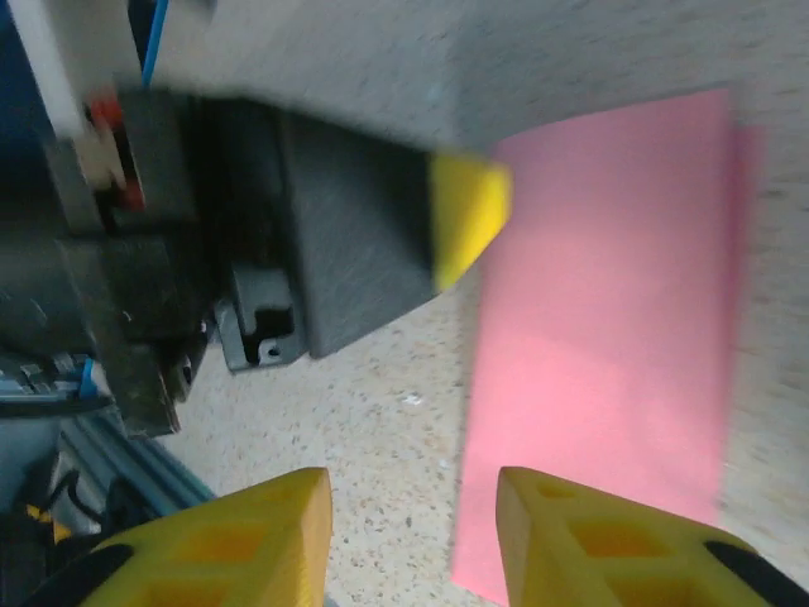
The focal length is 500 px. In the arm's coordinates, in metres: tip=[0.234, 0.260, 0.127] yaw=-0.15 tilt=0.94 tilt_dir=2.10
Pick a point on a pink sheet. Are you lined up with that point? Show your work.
Pink sheet: at (611, 281)
Spot straight below the gripper: (626, 454)
Offset right in the picture ≈ 0.001 m
Offset up in the picture ≈ 0.065 m
Picture right, in the arm's axes = (cos(yaw), sin(yaw)) = (cos(-0.15), sin(-0.15)) = (0.989, -0.149)
Picture up, in the arm's axes = (-sin(yaw), cos(yaw)) = (0.149, 0.989)
Move = offset right × picture right + offset up × picture up = 0.001 × (0.989, -0.149) + 0.065 × (0.149, 0.989) = (0.011, 0.064) m
New position = tip + move = (0.234, 0.260) + (0.011, 0.064) = (0.245, 0.324) m
Length of the move = √(0.011² + 0.064²) = 0.065 m
Lined up (within 0.02 m)? 0.065 ≥ 0.02, so no
